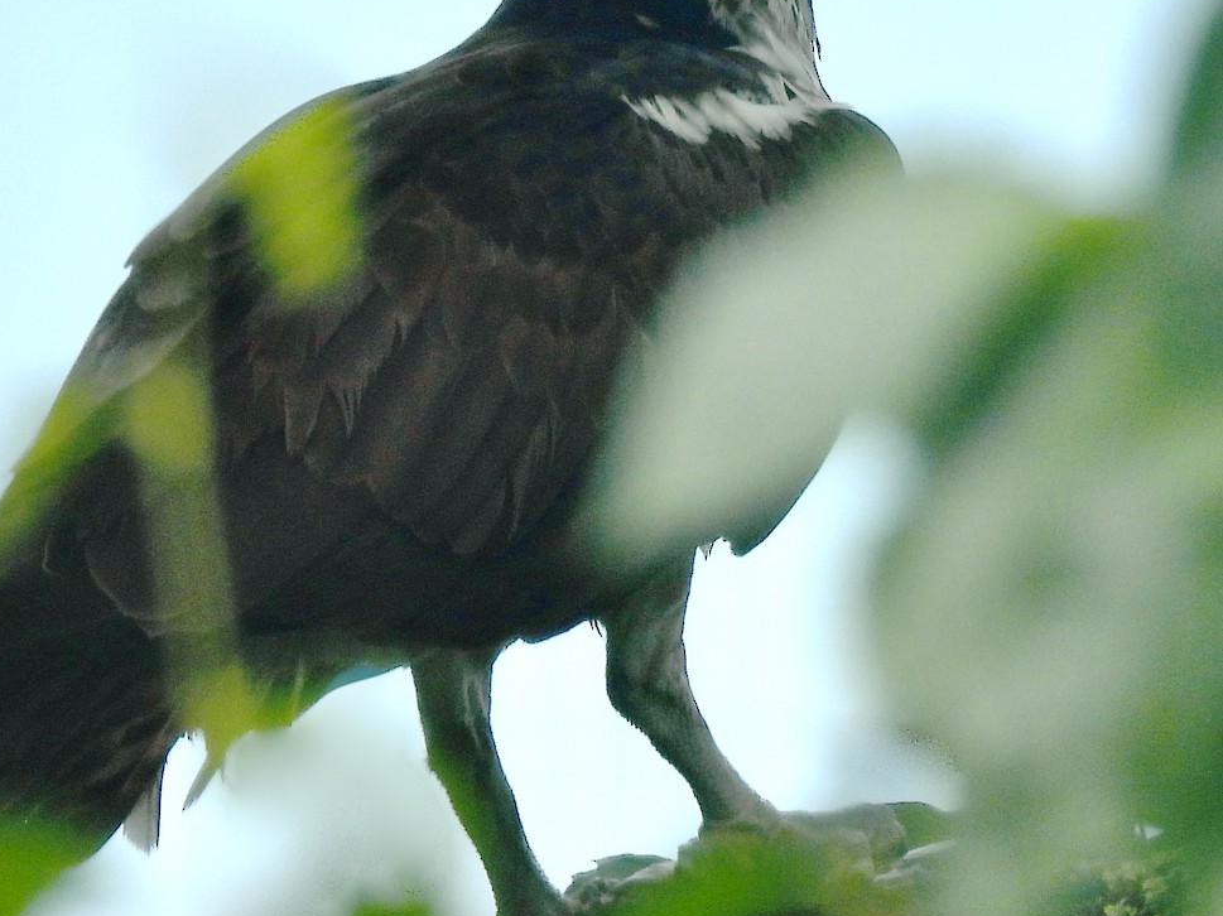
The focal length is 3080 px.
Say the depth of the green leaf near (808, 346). The distance between the lens and the green leaf near (808, 346) is 52.9 cm.
